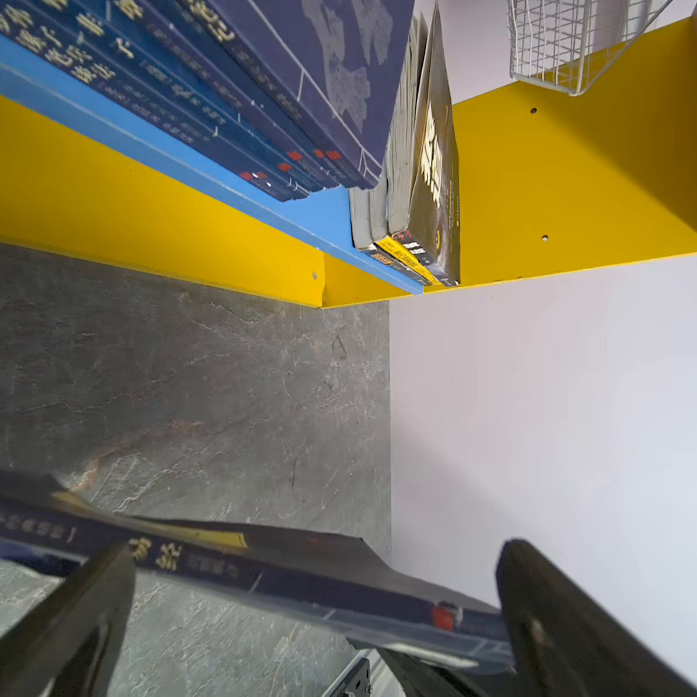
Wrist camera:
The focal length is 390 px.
Q1. Judging sizes from this photo as if everything were the same distance away, would you overestimate or underestimate the size of the yellow label @ column 388, row 243 relative to the navy book @ column 66, row 47?
A1. Underestimate.

Q2. Which direction, right or left from the camera's perspective, does the navy book @ column 66, row 47 travel if someone pushes it directly away from the yellow label @ column 388, row 243?
A2. Left.

Q3. If the image were cropped to keep only x >= width / 2, would the navy book @ column 66, row 47 be cut out?
A3. Yes.

Q4. If you had to nudge the yellow label @ column 388, row 243 into the gripper's reach, which direction, left or right, in the camera frame would you nudge it?
A4. Left.

